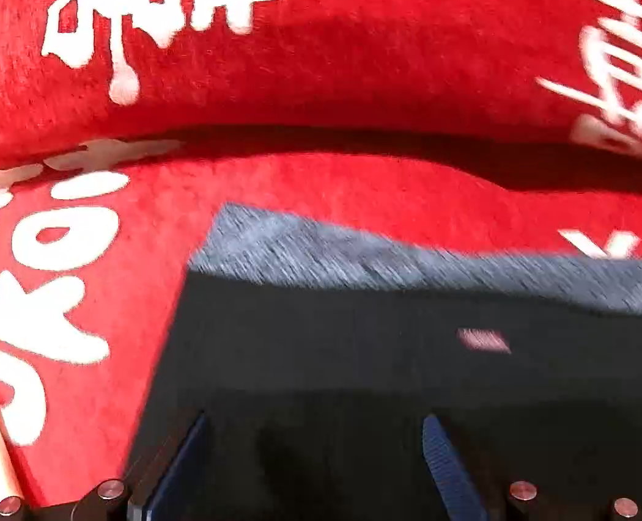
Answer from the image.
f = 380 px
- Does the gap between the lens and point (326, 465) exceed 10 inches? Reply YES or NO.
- NO
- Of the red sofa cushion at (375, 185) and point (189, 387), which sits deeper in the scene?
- the red sofa cushion at (375, 185)
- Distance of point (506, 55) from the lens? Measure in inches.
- 7.2 inches
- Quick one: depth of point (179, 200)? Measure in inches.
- 10.5 inches
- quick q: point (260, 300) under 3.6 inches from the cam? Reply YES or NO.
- NO
